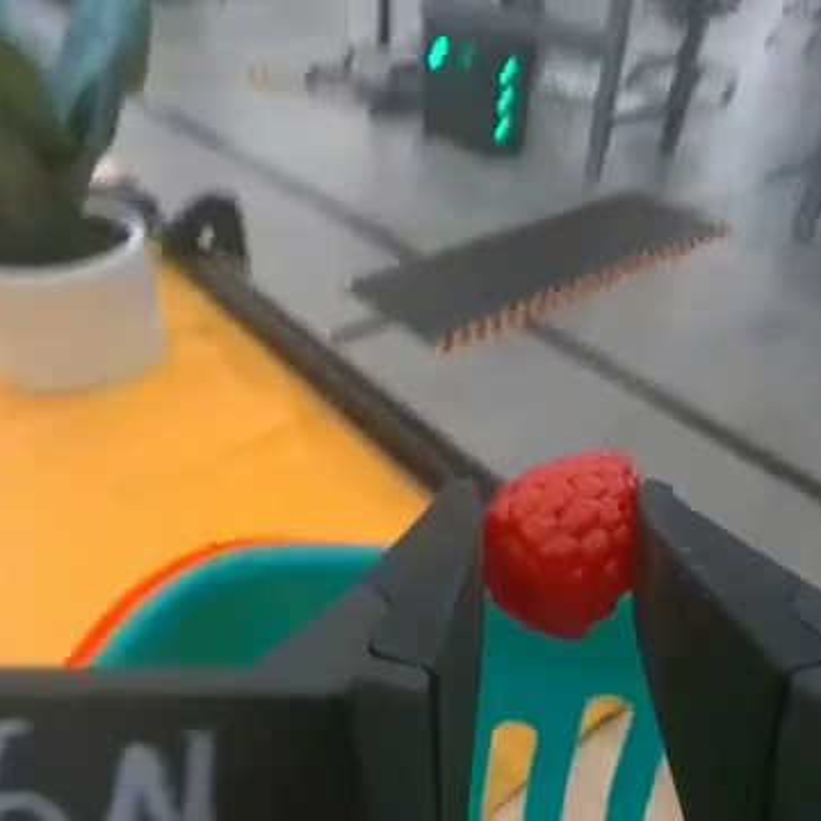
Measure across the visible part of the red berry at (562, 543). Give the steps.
Physical size ≈ 2.5 cm
Opposite edges: (562, 459), (562, 637)
Apparent size = 637 − 459 = 178 px
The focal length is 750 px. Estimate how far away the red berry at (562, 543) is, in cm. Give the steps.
Depth = focal length × physical size / apparent size = 750 × 2.5 / 178 = 10.5 cm
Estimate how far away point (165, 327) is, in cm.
46.2
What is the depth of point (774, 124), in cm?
385.4
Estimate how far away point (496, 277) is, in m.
2.38
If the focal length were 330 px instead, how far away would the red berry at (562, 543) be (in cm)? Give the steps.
Depth = focal length × physical size / apparent size = 330 × 2.5 / 178 = 4.6 cm
